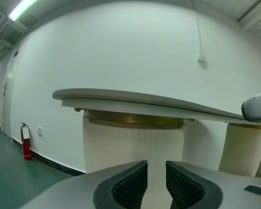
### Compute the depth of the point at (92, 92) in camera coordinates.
11.9 cm

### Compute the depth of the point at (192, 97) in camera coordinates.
67.3 cm

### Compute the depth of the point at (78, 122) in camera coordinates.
82.5 cm

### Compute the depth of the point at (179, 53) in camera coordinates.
73.5 cm

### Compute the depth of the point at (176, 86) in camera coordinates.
70.5 cm

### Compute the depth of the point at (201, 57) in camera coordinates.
66.4 cm

